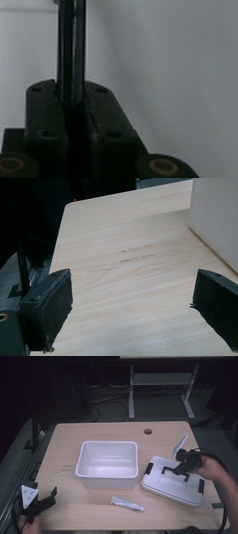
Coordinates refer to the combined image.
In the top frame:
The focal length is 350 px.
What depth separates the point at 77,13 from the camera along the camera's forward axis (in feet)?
0.299

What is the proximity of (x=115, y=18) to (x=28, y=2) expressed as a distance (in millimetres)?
46

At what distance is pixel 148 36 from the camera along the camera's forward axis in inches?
7.44

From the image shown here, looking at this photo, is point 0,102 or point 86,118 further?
point 0,102

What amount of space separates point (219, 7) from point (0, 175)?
0.160m

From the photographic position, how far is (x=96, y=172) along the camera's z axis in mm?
77

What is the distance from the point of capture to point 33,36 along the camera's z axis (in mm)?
176

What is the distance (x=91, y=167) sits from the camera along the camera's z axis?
79mm

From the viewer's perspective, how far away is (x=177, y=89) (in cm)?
19.3

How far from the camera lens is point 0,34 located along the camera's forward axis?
173mm

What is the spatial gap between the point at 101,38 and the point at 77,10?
0.305ft

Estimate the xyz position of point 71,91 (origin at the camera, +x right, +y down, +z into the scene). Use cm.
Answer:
(-1.3, 0.1, 9.3)

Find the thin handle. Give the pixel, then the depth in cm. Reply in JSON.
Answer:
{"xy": [71, 10], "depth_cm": 9.1}

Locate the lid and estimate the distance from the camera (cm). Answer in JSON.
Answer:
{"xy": [188, 50], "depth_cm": 19.4}

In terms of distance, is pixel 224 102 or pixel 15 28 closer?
pixel 15 28

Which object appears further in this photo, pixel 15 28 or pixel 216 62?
pixel 216 62

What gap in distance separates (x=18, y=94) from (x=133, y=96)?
5.9 centimetres

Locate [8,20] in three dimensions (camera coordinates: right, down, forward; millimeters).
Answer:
(-56, -36, 173)

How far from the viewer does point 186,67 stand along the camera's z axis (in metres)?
0.194
